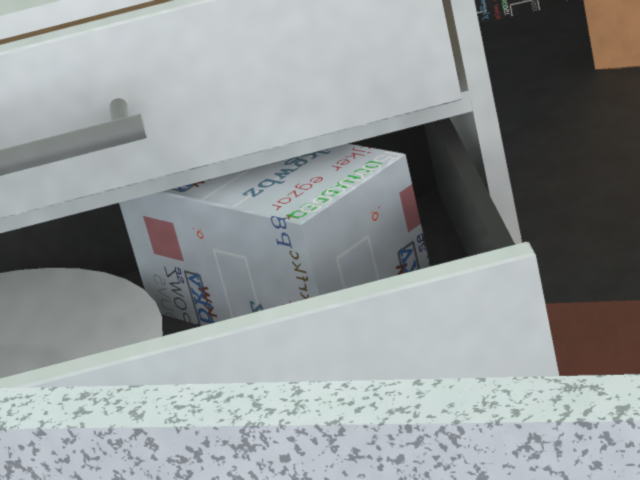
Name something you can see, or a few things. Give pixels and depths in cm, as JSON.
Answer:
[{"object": "box", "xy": [277, 233], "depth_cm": 84.0}]

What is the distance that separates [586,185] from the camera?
10.449 ft

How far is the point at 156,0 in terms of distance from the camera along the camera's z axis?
3.504 ft

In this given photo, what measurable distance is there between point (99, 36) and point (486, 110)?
0.180 m

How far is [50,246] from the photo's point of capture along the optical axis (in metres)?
0.976

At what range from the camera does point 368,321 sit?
29.75 inches

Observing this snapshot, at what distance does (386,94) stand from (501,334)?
0.479ft

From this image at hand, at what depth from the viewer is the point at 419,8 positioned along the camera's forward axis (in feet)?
2.776

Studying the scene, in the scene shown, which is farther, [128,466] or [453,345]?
[453,345]

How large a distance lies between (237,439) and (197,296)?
1.382ft

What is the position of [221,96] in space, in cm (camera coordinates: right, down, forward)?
(-4.3, -6.3, 85.2)

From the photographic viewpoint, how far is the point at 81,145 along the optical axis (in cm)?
81.5

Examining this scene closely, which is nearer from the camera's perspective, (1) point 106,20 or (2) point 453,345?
(2) point 453,345

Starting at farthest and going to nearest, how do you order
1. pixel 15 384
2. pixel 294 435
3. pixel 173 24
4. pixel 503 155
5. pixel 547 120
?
pixel 547 120
pixel 503 155
pixel 173 24
pixel 15 384
pixel 294 435

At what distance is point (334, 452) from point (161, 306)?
1.509 ft

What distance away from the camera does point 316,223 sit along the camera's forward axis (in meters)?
0.832

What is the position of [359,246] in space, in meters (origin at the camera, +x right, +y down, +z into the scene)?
(0.017, 0.003, 0.854)

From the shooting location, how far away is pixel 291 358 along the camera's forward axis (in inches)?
29.85
